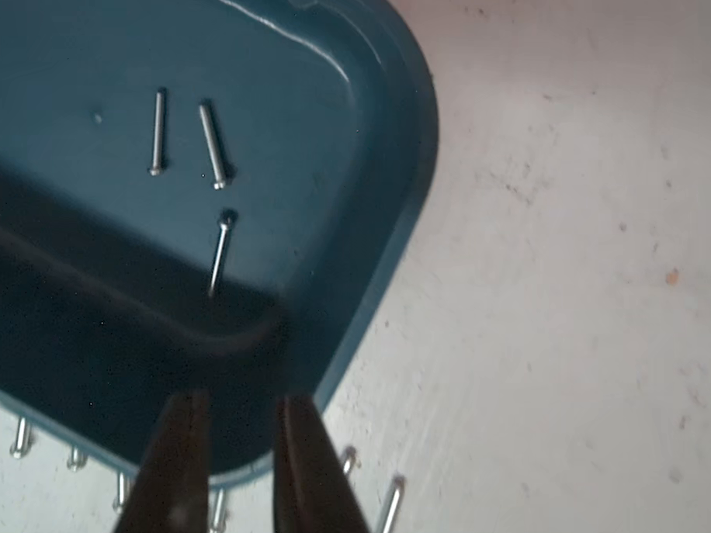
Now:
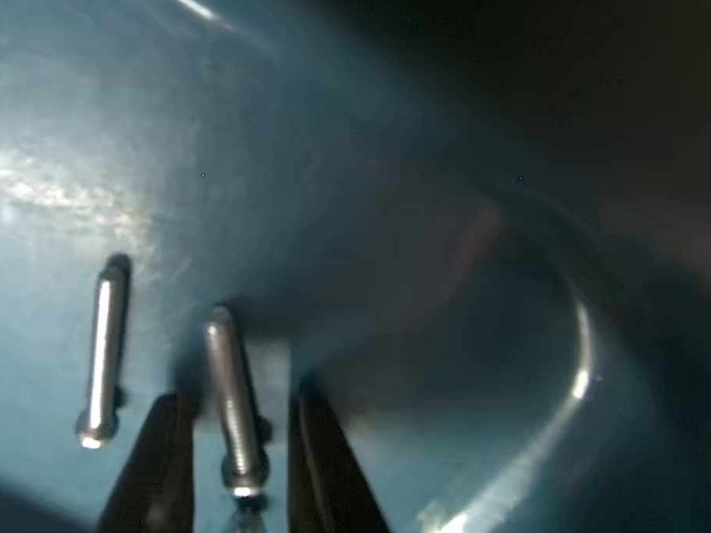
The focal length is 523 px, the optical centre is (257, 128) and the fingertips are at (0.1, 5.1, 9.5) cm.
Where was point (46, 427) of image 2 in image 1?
[135, 185]
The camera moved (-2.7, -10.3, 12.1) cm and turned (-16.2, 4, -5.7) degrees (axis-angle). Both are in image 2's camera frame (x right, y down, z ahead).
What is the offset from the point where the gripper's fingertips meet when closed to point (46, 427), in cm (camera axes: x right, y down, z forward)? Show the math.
Match in image 1: (135, 185)
Lens distortion: small
With the camera's turn undone = (135, 185) rotated by (16.2, -4, 5.7) degrees = (96, 21)
Shift in y = 21 - 427 = -406 px
Pixels from centre = 21 - 128 = -107 px
Depth = (focal length * move down - pixels from centre * move ahead) / shift = (523 * (-10.3) - (-107) * 12.1) / (-406) = (-5386.9 - (-1294.7)) / (-406) = -4092.2 / (-406) = 10.1 cm
Right of the camera ~ -4.1 cm
Down from the camera ~ 5.4 cm
Offset = (right, down, depth) - fingertips = (-4.1, 5.4, 10.1) - (0.1, 5.1, 9.5) = (-4.2, 0.3, 0.6) cm
If I closed now, would that point be between the fingertips? maybe
